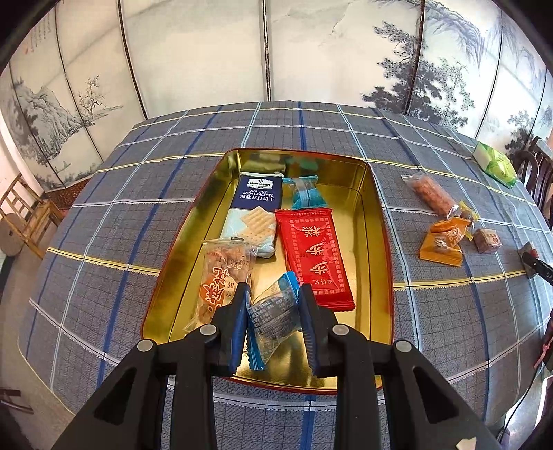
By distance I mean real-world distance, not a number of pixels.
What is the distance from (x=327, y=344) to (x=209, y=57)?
2.527 feet

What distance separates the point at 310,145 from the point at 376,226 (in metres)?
0.211

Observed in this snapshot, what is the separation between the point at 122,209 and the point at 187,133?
22.8cm

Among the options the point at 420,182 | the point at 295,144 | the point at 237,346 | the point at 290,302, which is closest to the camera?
the point at 237,346

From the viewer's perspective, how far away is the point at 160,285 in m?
0.146

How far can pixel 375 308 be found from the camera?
0.161m

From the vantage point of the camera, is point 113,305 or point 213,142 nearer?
point 113,305

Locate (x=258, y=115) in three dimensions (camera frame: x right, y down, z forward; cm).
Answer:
(-3.9, -27.2, 42.9)

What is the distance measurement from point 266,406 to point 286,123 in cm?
45.3

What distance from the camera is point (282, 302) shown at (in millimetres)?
112

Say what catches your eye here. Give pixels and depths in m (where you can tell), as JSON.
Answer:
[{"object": "red flat packet", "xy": [316, 253], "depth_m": 0.194}, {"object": "gold tin", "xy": [377, 208], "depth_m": 0.188}, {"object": "orange packet", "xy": [444, 242], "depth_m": 0.187}, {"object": "small cube", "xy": [487, 240]}, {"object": "blue-wrapped sweet", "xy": [304, 194], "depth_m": 0.229}, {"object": "small blue-edged clear snack packet", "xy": [275, 317]}]

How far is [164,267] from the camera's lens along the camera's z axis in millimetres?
151

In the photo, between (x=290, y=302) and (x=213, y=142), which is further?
(x=213, y=142)

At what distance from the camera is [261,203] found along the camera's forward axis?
0.233 m

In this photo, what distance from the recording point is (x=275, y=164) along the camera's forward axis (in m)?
0.261

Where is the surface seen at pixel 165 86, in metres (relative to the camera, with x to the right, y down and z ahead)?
(-0.392, -0.534, 0.548)

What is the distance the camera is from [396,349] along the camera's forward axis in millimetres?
60

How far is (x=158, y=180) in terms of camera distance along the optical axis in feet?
0.981
